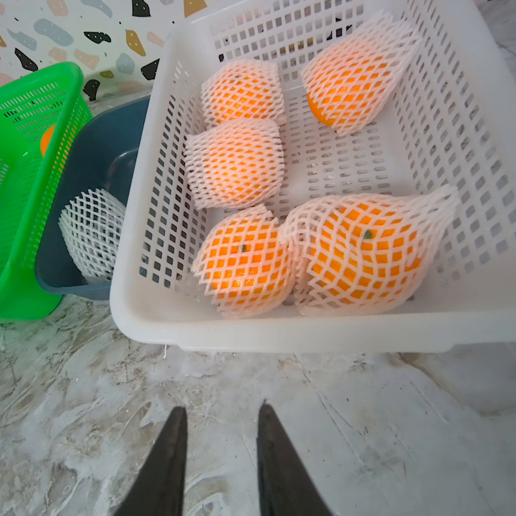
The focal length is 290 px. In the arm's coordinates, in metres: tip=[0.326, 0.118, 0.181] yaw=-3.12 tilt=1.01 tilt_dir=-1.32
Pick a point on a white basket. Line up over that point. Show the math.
White basket: at (513, 280)
Going straight down, the gripper lands at: (293, 425)
Gap right in the picture ≈ 0.131 m
Gap up in the picture ≈ 0.062 m
Picture right, in the arm's axes = (cos(yaw), sin(yaw)) = (cos(-3.12), sin(-3.12)) = (-1.000, -0.022)
Picture up, in the arm's axes = (-sin(yaw), cos(yaw)) = (0.022, -1.000)
Move = gap right × picture right + gap up × picture up = 0.131 × (-1.000, -0.022) + 0.062 × (0.022, -1.000) = (-0.130, -0.065) m
New position = tip + move = (0.326, 0.118) + (-0.130, -0.065) = (0.196, 0.053) m
Distance to move = √((-0.130)² + (-0.065)²) = 0.145 m
Lined up before the move (within 0.02 m)? 0.145 ≥ 0.02, so no
